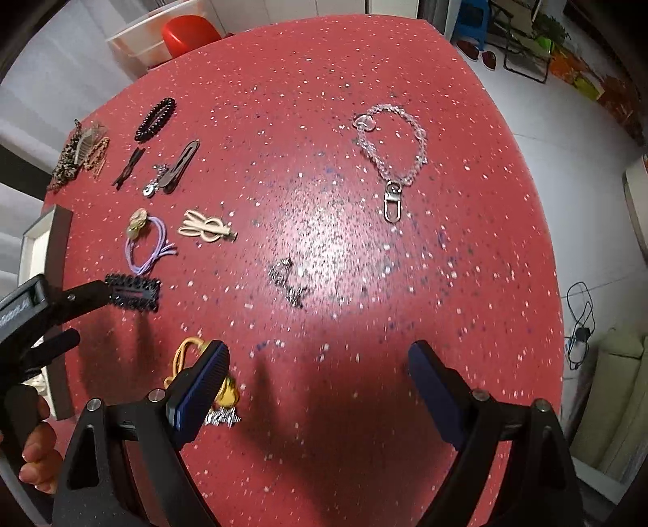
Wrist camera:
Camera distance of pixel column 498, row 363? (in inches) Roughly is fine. about 5 in
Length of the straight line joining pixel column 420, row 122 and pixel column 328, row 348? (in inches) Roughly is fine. about 8 in
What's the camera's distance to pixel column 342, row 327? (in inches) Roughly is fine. about 6 in
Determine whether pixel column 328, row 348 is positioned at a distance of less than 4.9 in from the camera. no
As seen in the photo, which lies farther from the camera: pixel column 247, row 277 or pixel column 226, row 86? pixel column 226, row 86
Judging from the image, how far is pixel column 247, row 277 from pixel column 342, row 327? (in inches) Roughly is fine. about 3 in
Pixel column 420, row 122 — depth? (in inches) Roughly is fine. about 7 in
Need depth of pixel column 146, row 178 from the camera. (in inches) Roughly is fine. about 8 in
